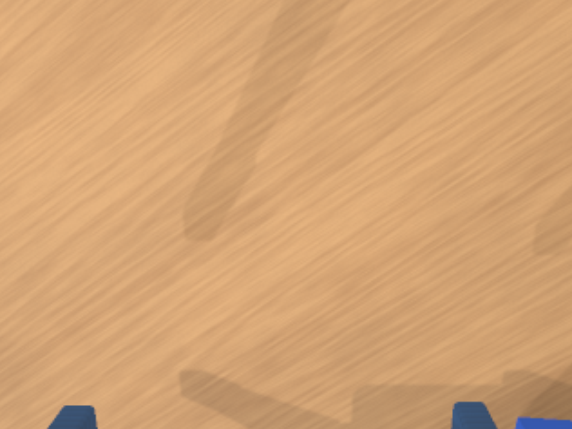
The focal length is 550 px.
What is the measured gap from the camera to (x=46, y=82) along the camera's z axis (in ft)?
0.58

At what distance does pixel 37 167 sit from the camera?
7.31 inches

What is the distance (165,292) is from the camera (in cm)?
19.4

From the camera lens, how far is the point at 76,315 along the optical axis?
199mm

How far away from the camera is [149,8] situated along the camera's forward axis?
17.0cm

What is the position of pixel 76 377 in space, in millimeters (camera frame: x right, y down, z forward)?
(-78, 61, 206)

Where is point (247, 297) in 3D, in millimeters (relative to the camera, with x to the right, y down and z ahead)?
(-14, 30, 193)

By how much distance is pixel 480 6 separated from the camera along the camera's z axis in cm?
16.3

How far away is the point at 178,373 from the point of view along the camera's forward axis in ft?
0.67

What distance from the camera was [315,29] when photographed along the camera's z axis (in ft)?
0.55

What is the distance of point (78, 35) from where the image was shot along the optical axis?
0.17 m

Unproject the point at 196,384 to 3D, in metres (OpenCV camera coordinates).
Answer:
(-0.033, 0.064, 0.203)
